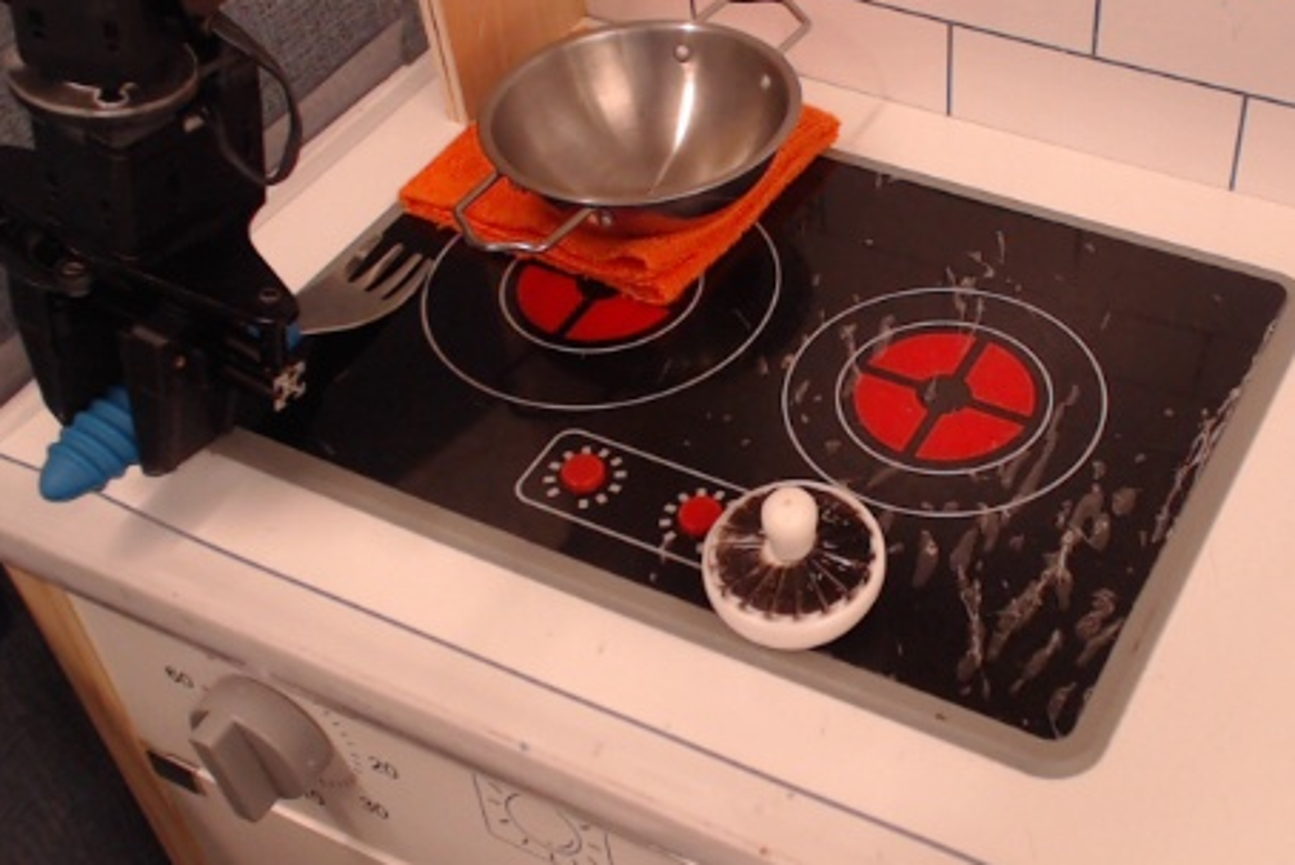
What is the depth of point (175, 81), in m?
0.394
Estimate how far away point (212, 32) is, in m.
0.415
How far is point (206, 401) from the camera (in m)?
0.451
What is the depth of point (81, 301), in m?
0.440
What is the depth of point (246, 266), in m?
0.419
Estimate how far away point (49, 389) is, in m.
0.453
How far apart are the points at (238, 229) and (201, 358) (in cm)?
3.3
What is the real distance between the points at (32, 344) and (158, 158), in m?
0.075
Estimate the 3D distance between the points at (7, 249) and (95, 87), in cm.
7.0
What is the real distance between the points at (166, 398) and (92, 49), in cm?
8.9
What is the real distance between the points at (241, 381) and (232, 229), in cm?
3.8
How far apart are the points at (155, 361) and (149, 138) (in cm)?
5.5
